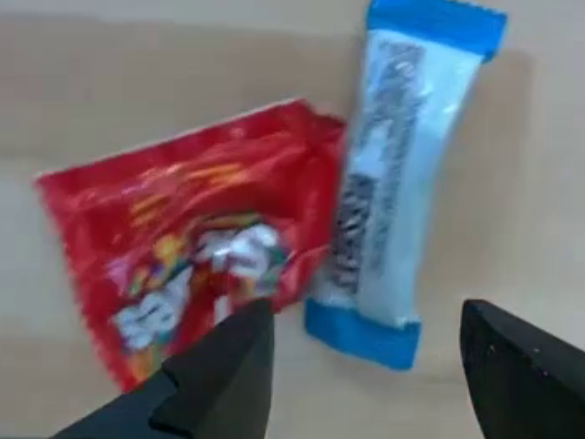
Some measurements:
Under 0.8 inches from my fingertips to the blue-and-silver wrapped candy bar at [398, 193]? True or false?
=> false
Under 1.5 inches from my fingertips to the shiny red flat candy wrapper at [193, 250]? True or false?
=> false
